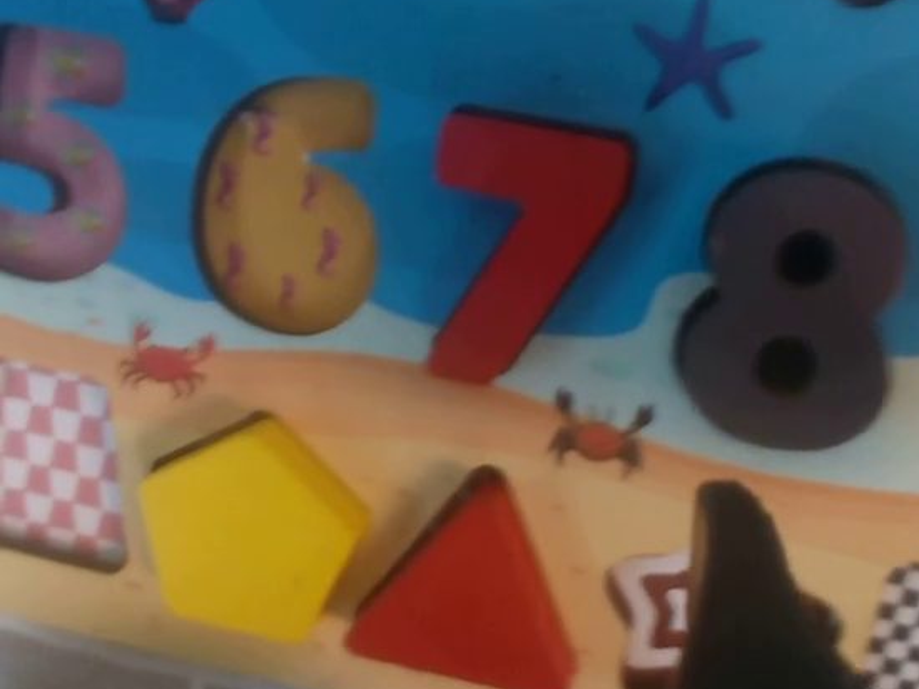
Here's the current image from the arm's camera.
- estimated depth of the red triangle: 160 millimeters
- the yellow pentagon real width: 35 millimeters
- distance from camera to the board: 142 millimeters
